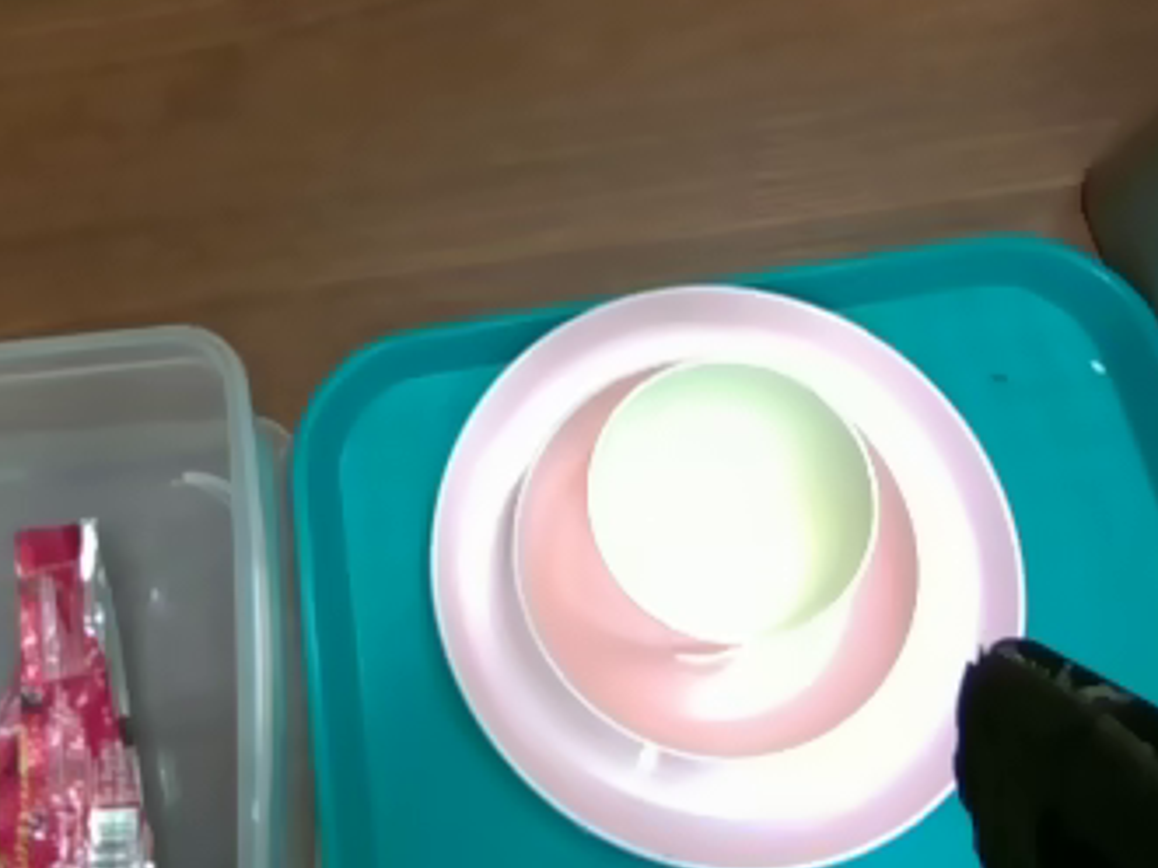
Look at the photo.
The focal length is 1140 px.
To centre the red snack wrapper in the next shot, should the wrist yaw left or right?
left
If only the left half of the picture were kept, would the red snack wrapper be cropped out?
no
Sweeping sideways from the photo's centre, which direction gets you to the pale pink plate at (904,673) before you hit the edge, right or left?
right
